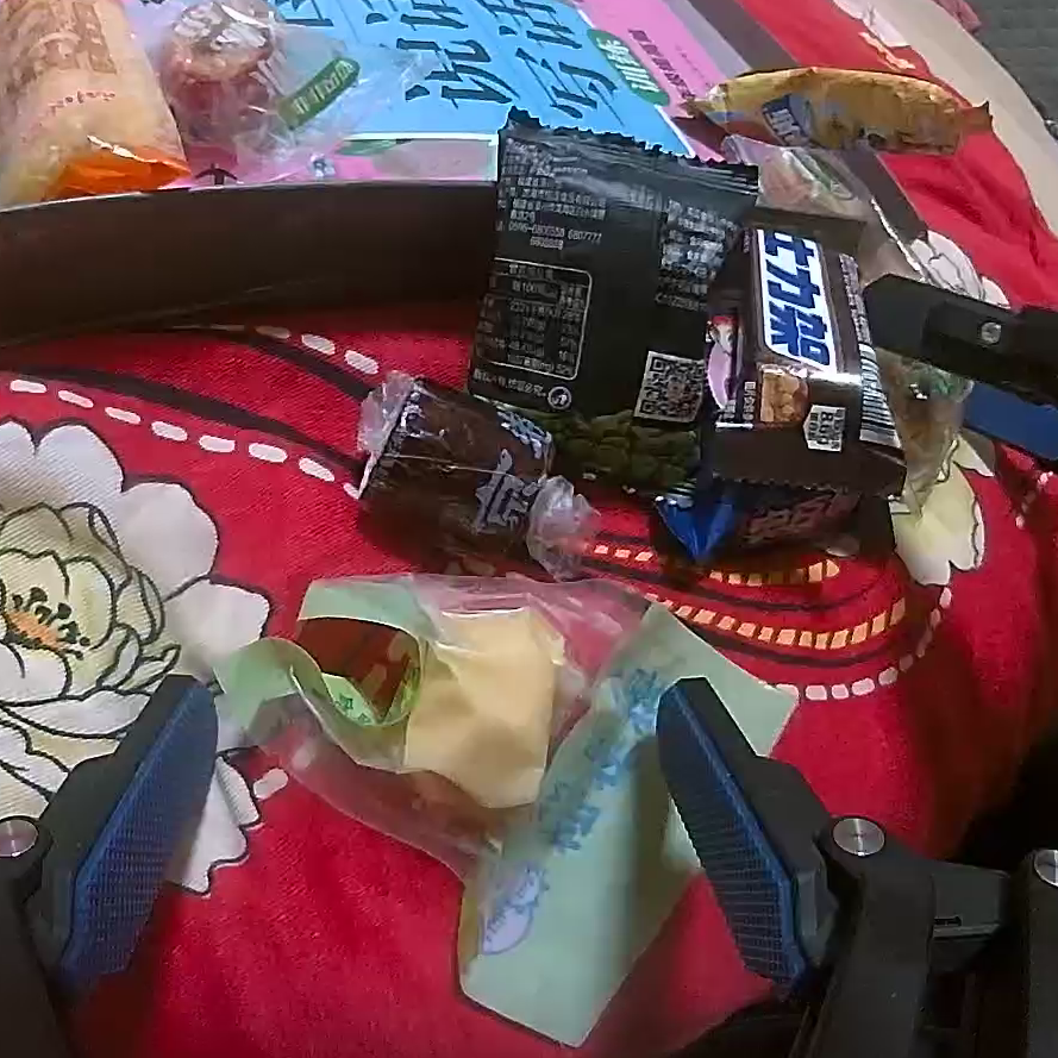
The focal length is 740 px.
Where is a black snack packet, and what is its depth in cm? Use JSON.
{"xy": [613, 235], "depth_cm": 12.5}
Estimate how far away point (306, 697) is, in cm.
10.6
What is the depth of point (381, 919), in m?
0.102
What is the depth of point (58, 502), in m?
0.112
